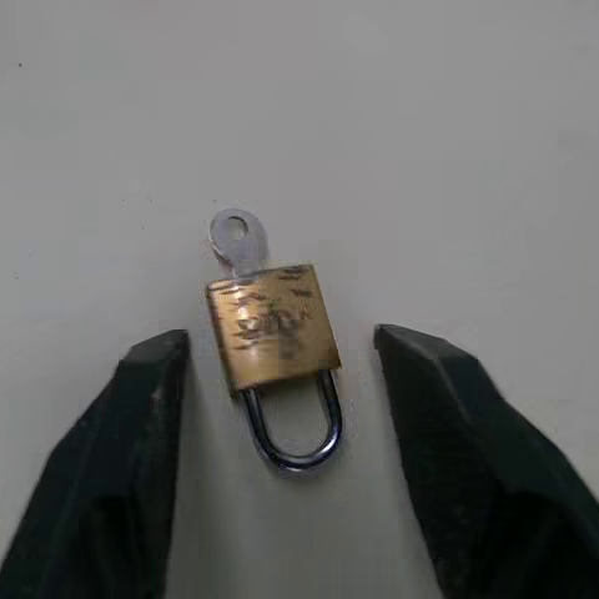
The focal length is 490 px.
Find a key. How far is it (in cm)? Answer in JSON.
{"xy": [236, 241], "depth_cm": 11.6}
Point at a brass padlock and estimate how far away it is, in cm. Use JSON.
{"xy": [272, 327], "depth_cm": 9.9}
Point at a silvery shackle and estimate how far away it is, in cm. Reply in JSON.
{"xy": [297, 428], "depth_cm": 10.5}
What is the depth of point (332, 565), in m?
0.10
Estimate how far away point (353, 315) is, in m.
0.12
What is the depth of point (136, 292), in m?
0.11
